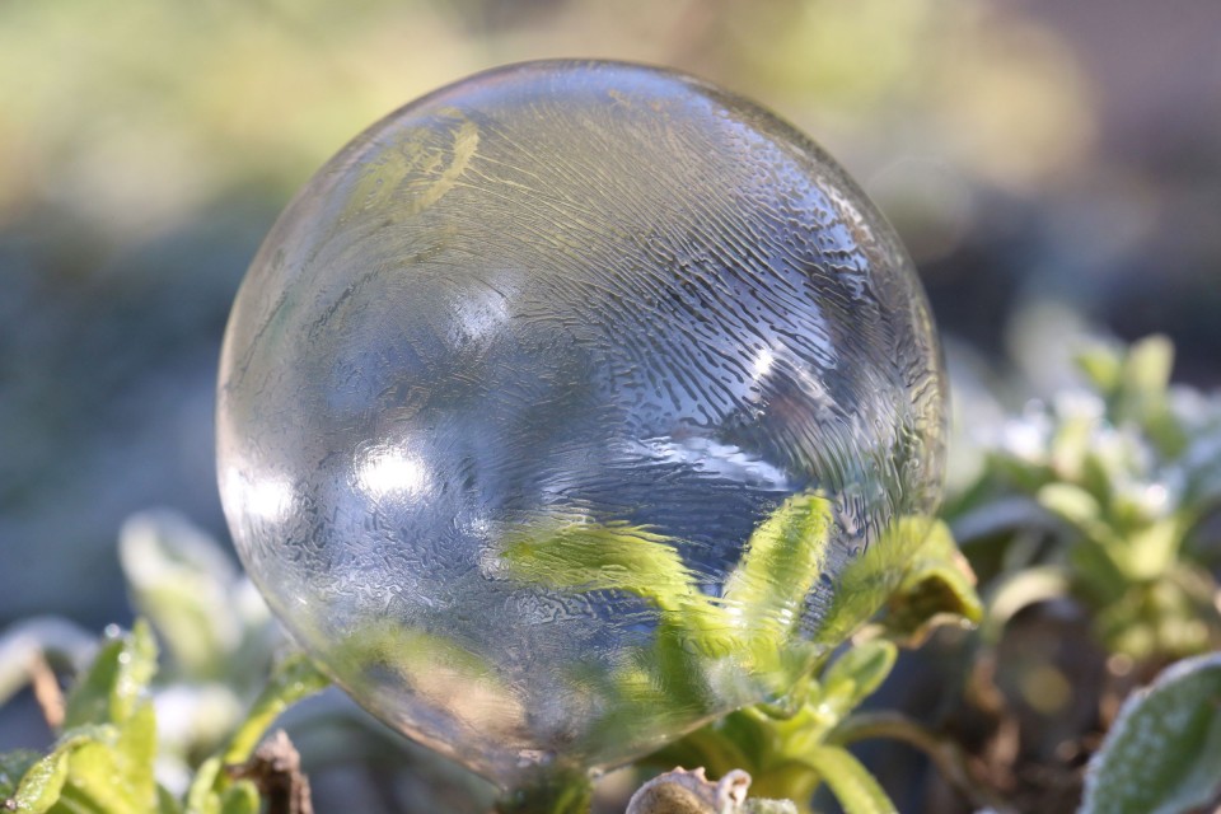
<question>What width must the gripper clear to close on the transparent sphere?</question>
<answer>0.043 meters</answer>
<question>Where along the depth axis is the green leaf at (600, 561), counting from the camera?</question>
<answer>0.120 meters</answer>
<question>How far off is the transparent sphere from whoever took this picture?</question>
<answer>0.118 meters</answer>
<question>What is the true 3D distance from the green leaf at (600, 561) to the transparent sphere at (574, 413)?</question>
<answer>0.009 meters</answer>
